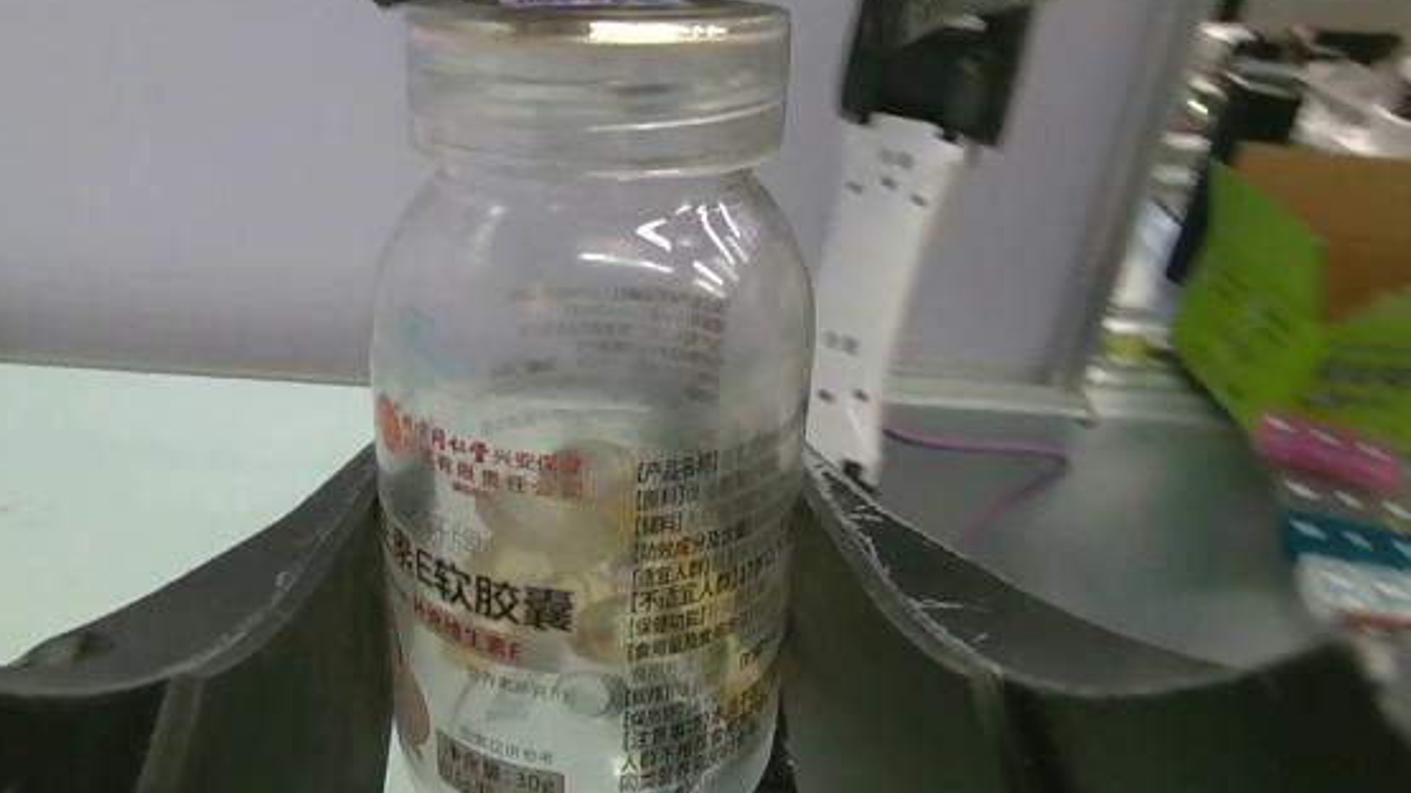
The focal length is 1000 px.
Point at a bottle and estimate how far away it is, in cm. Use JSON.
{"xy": [593, 318], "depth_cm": 10.3}
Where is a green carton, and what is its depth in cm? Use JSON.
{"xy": [1295, 308], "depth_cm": 75.0}
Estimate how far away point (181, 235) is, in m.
0.847
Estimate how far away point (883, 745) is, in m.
0.088
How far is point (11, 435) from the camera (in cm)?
78.3
